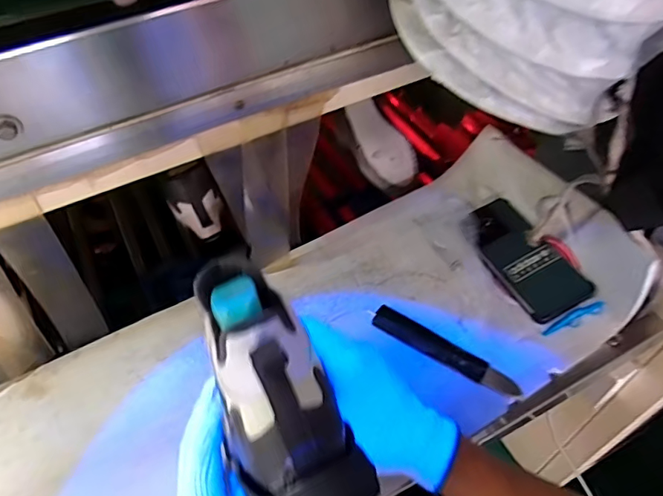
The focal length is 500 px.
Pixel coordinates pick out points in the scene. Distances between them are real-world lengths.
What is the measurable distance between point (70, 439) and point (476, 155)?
0.588 meters

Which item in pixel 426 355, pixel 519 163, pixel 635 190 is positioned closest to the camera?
pixel 635 190

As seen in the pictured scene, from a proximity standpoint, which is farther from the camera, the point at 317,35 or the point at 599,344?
the point at 599,344

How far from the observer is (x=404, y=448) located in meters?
0.385

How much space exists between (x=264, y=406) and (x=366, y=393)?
0.482ft

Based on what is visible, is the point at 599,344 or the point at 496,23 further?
the point at 599,344

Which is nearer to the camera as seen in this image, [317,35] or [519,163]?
[317,35]

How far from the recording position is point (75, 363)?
0.548 meters

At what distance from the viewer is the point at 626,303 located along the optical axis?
527 mm

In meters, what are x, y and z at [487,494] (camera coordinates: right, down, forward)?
(0.120, 0.189, 0.380)

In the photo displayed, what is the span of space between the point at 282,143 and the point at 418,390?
0.293 m

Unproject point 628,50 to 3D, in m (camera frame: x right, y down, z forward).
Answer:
(0.193, -0.129, 0.324)

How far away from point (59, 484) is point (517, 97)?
528 mm

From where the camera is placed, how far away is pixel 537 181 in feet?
2.070

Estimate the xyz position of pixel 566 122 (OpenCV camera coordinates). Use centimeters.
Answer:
(18.2, -9.7, 38.5)

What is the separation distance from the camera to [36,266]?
47.9cm

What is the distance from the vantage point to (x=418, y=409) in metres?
0.398

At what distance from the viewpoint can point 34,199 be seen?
1.403ft

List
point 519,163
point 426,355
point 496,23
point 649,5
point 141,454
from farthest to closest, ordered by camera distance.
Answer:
point 519,163, point 426,355, point 141,454, point 496,23, point 649,5

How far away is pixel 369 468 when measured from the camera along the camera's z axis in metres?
0.301

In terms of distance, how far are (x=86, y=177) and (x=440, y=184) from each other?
0.441m

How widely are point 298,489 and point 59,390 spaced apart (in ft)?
1.252

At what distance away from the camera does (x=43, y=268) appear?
0.482 metres
